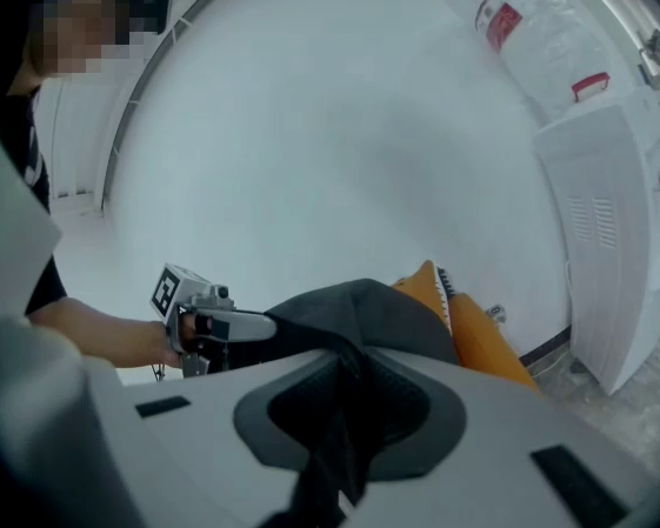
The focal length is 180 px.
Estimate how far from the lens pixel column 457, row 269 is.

40.9 centimeters.

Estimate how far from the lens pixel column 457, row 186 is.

35.4 centimeters.

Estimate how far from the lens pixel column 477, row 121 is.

28.0 centimeters.

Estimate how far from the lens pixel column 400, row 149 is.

37.7 centimeters.

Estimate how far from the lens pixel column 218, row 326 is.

18.6 centimeters.

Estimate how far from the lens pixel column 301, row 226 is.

52.3 centimeters.

